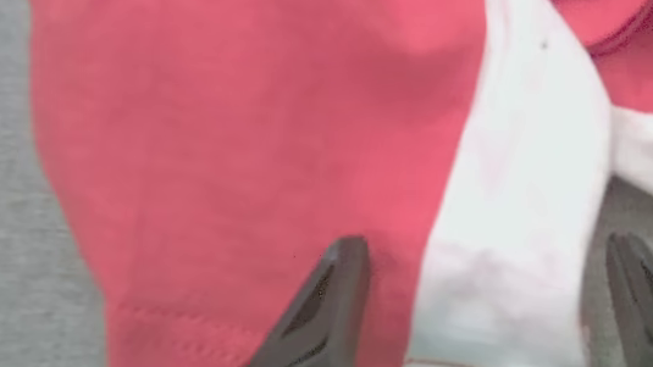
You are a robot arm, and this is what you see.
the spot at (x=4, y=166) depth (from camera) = 172 mm
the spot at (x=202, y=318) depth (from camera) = 118 mm
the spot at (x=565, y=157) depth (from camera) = 104 mm
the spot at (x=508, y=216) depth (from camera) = 103 mm
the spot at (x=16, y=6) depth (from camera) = 214 mm
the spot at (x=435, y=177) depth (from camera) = 112 mm
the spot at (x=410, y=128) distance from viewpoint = 116 mm
